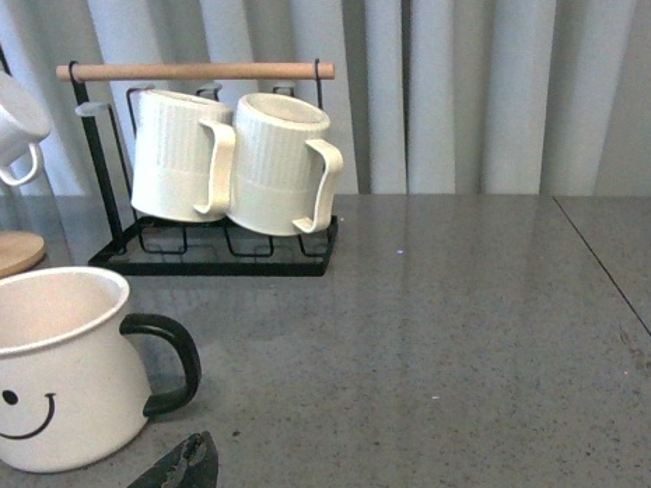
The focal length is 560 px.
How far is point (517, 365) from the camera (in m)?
0.391
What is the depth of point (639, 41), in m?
0.653
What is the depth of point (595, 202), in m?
0.703
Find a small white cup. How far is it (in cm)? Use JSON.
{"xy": [185, 133], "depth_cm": 44.5}
